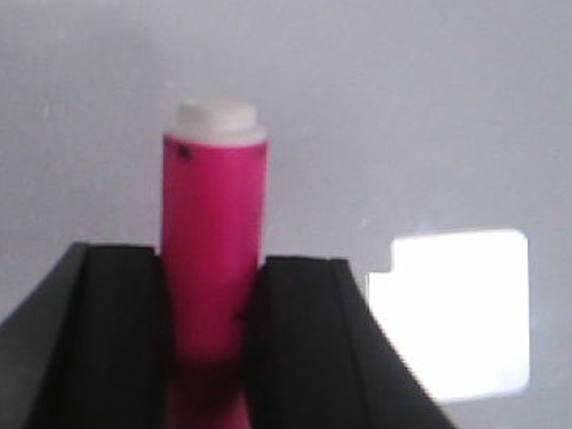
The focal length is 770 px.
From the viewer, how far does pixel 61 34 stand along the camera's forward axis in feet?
0.54

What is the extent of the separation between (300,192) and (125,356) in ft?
0.31

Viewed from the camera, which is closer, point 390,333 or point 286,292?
point 286,292

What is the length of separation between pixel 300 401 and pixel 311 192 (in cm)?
9.9

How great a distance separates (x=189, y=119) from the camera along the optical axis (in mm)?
102

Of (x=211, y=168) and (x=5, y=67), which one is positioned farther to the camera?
(x=5, y=67)

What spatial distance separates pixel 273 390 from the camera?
0.09 m

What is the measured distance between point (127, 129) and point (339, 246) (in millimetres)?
56

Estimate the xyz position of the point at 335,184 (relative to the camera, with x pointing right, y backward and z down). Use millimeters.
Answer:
(11, -182, -7)

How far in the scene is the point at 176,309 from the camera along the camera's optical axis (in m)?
0.11

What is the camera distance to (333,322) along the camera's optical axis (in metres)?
0.10

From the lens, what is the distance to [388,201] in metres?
0.18

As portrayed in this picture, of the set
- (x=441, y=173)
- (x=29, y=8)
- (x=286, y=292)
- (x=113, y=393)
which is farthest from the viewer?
(x=441, y=173)

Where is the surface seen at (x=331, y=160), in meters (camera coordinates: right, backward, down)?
(0.011, -0.181, -0.012)

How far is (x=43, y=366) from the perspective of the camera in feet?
0.28

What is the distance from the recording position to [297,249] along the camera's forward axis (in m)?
0.18

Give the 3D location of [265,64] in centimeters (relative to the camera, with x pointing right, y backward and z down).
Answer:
(-0.5, -17.4, -3.4)

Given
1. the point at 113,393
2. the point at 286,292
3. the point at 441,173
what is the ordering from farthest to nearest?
the point at 441,173 → the point at 286,292 → the point at 113,393

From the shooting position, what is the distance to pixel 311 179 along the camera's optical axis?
7.11 inches

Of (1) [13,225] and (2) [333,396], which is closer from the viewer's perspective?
(2) [333,396]

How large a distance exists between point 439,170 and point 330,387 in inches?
4.24

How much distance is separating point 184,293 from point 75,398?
0.087 feet
